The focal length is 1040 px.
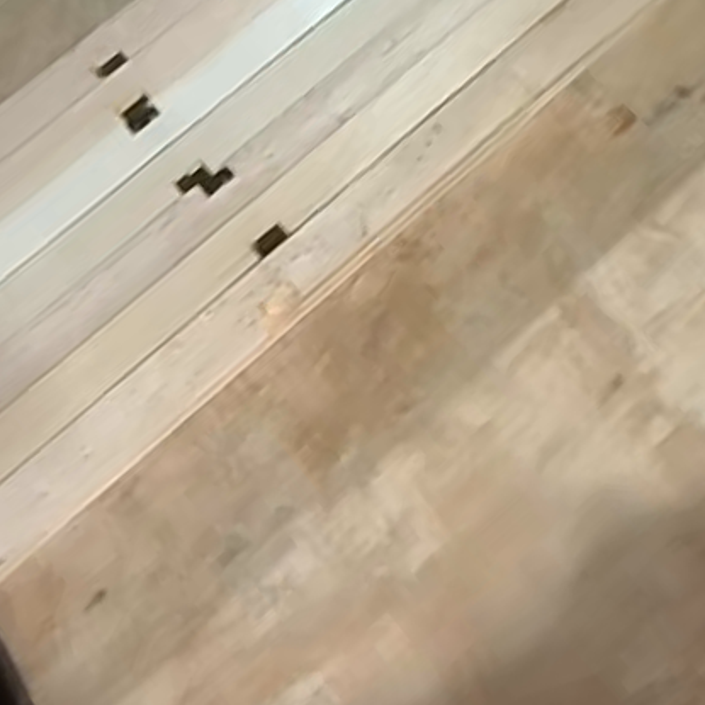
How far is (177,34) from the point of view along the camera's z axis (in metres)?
0.532

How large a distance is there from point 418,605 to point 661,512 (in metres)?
0.137

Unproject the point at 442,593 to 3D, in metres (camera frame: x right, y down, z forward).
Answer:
(0.044, 0.121, 0.572)

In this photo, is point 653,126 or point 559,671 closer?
point 559,671

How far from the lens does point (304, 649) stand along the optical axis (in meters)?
0.561

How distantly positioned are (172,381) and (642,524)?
0.856 feet

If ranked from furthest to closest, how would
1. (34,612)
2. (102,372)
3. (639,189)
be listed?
1. (639,189)
2. (34,612)
3. (102,372)

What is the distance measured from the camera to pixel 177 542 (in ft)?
1.853

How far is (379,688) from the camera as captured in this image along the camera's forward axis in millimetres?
561

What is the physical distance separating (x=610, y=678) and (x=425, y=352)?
0.183 metres

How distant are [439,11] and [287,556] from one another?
0.300m

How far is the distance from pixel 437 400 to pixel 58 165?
241mm

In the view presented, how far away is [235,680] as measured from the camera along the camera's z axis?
1.824 ft

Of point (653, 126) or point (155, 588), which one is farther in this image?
point (653, 126)

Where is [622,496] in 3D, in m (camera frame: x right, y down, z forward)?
(0.139, 0.072, 0.588)

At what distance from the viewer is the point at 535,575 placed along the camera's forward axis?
57.7 cm

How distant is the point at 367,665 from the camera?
1.845ft

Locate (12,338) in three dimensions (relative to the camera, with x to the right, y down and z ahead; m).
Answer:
(-0.167, -0.006, 0.500)

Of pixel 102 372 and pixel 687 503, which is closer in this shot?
pixel 102 372

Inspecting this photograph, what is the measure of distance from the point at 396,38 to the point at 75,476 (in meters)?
0.277

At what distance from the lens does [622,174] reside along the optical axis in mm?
624

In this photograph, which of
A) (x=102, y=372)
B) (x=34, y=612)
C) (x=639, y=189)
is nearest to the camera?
(x=102, y=372)

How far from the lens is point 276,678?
557mm
